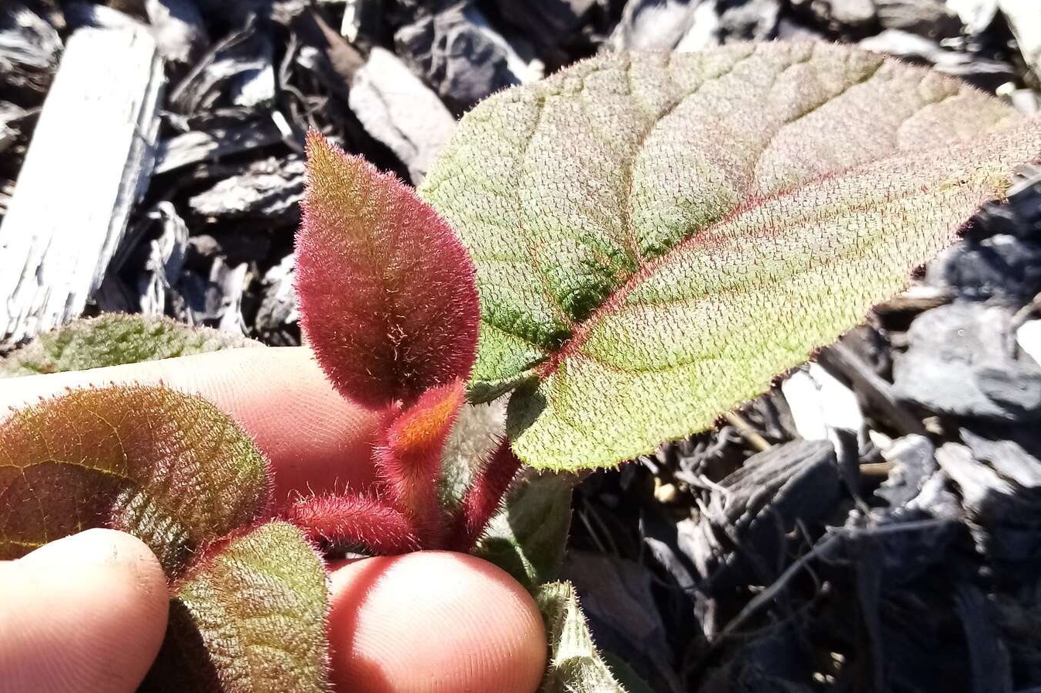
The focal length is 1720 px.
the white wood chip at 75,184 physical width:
14 mm
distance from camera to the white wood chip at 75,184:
202 mm
